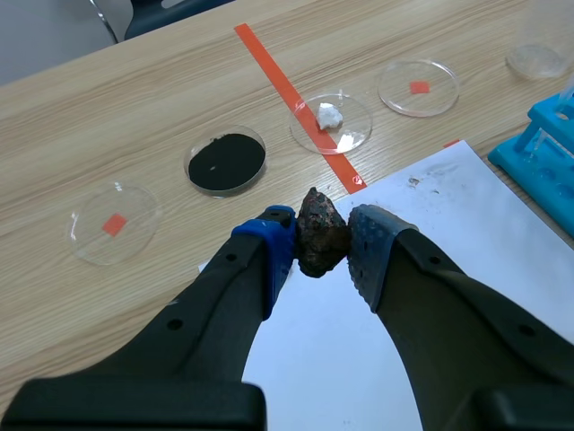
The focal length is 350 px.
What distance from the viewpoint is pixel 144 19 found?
1036mm

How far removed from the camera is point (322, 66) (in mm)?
440

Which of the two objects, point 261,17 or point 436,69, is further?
point 261,17

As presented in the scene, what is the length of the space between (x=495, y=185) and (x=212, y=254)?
0.278 meters

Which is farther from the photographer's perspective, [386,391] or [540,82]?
[540,82]

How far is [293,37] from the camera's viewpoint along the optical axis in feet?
1.554

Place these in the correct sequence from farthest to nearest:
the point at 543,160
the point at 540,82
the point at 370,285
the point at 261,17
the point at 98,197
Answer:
the point at 261,17, the point at 540,82, the point at 98,197, the point at 543,160, the point at 370,285

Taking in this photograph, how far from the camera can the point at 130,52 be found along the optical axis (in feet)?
1.600

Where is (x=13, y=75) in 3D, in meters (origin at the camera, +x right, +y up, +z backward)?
(-0.724, 0.383, -0.916)

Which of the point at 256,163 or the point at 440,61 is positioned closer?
the point at 256,163

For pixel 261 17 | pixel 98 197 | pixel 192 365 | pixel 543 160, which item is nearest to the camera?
pixel 192 365

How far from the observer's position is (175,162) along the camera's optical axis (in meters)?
0.385

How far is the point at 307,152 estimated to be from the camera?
1.236ft

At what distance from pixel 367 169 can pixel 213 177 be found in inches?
6.22

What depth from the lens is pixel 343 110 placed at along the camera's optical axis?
40.1 cm

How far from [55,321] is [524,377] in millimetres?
357

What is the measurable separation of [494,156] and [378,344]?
0.723 ft

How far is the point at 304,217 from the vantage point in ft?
0.441

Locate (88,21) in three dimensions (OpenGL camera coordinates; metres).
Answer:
(-0.547, 0.543, -0.946)

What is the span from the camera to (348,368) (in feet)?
0.891

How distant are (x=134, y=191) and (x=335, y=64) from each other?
0.938 ft

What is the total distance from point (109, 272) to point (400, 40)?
43.8 centimetres

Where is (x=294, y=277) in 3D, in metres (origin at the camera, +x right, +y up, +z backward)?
(0.004, -0.048, -0.310)
